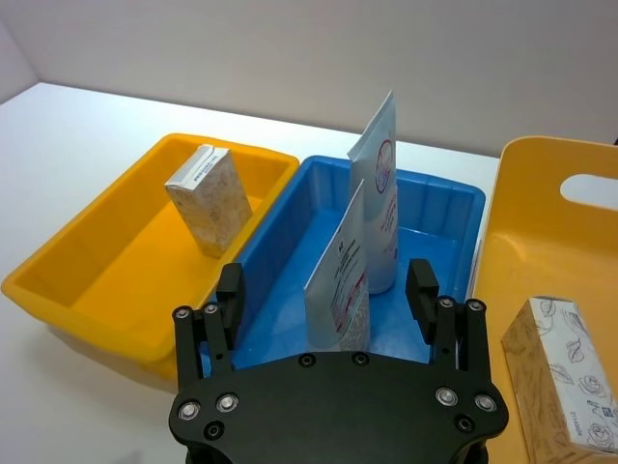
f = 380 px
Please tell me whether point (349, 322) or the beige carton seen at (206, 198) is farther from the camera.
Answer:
beige carton seen at (206, 198)
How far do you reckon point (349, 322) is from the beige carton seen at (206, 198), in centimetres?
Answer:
19.3
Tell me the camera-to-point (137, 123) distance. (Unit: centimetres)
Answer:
61.9
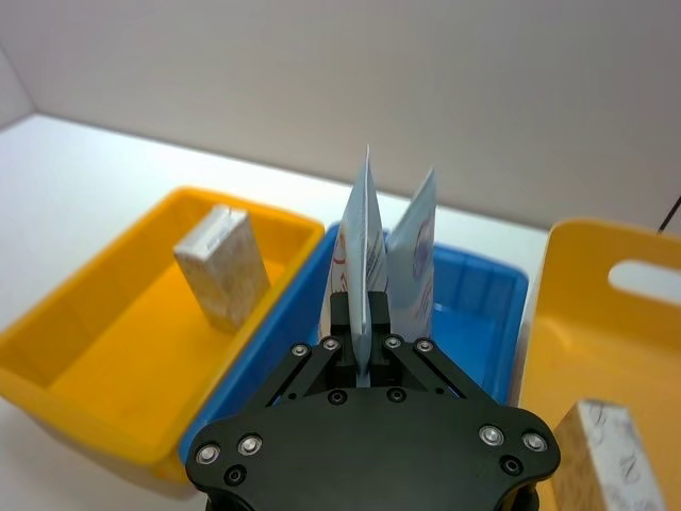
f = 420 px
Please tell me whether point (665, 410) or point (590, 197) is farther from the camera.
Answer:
point (590, 197)
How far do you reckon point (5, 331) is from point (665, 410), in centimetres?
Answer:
52.6
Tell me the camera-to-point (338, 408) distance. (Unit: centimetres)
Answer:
11.7
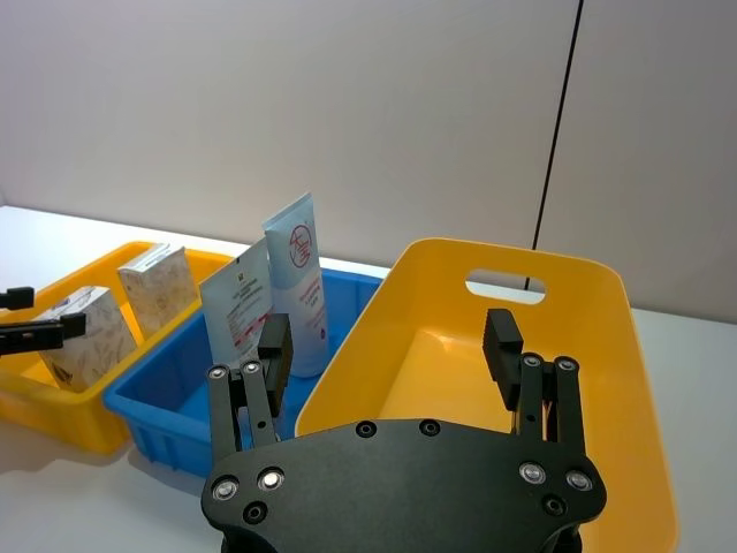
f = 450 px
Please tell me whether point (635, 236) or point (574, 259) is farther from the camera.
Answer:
point (635, 236)
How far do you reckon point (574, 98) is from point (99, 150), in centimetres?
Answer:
70.3
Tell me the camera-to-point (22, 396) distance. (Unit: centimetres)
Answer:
35.5
